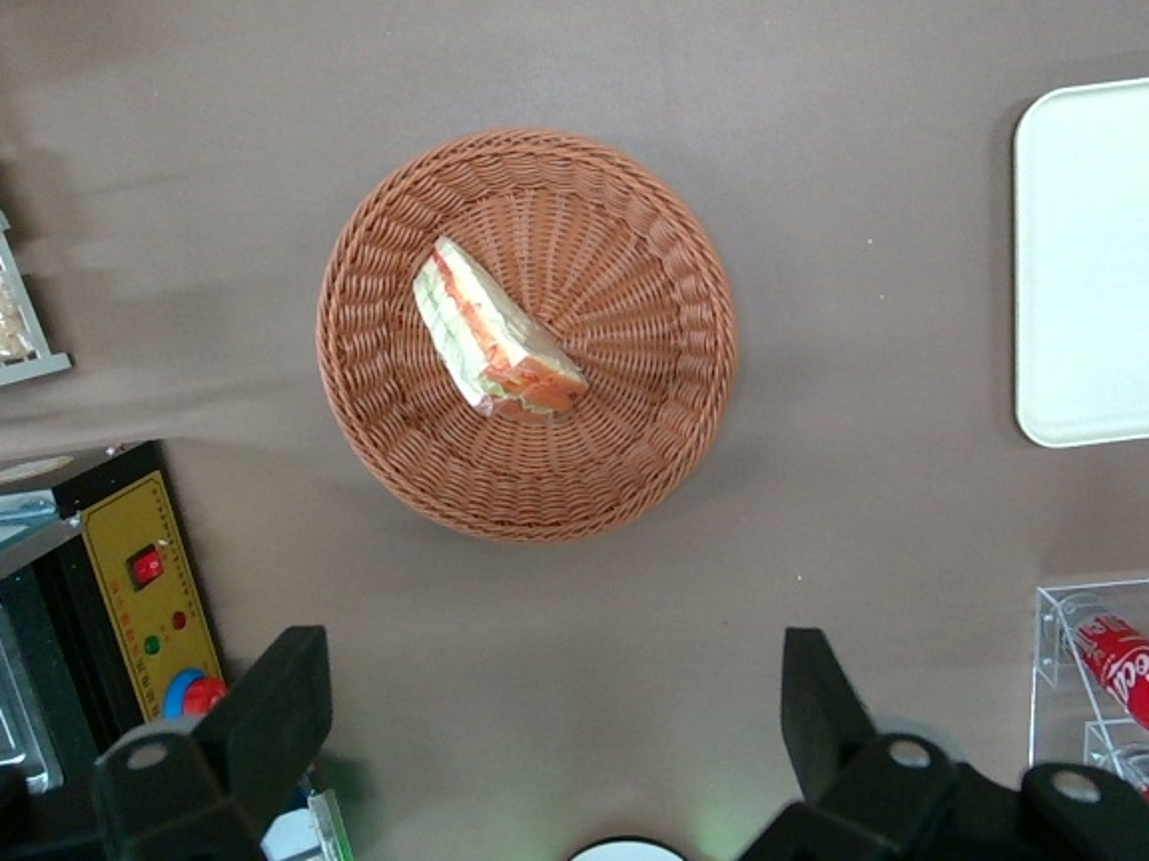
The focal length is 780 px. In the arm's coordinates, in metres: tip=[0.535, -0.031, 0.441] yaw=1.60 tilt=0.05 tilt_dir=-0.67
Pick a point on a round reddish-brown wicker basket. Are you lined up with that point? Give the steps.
Round reddish-brown wicker basket: at (655, 443)
Spot straight below the gripper: (616, 349)
Gap right in the picture ≈ 0.028 m
Gap up in the picture ≈ -0.070 m
Picture right, in the arm's axes = (cos(yaw), sin(yaw)) = (cos(1.60), sin(1.60)) = (-0.029, 1.000)
Picture up, in the arm's axes = (-sin(yaw), cos(yaw)) = (-1.000, -0.029)
Move = gap right · picture right + gap up · picture up = 0.028 · (-0.029, 1.000) + (-0.070) · (-1.000, -0.029) = (0.069, 0.030) m
New position = tip + move = (0.535, -0.031) + (0.069, 0.030) = (0.604, -0.001) m
Length of the move = √(0.069² + 0.030²) = 0.075 m
Lined up (within 0.02 m)? 0.075 ≥ 0.02, so no
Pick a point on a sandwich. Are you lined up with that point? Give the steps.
Sandwich: at (495, 333)
Spot straight below the gripper: (616, 349)
Gap right in the picture ≈ -0.071 m
Gap up in the picture ≈ 0.025 m
Picture right, in the arm's axes = (cos(yaw), sin(yaw)) = (cos(1.60), sin(1.60)) = (-0.029, 1.000)
Picture up, in the arm's axes = (-sin(yaw), cos(yaw)) = (-1.000, -0.029)
Move = gap right · picture right + gap up · picture up = -0.071 · (-0.029, 1.000) + 0.025 · (-1.000, -0.029) = (-0.023, -0.072) m
New position = tip + move = (0.535, -0.031) + (-0.023, -0.072) = (0.512, -0.103) m
Length of the move = √((-0.023)² + (-0.072)²) = 0.076 m
Lined up (within 0.02 m)? 0.076 ≥ 0.02, so no
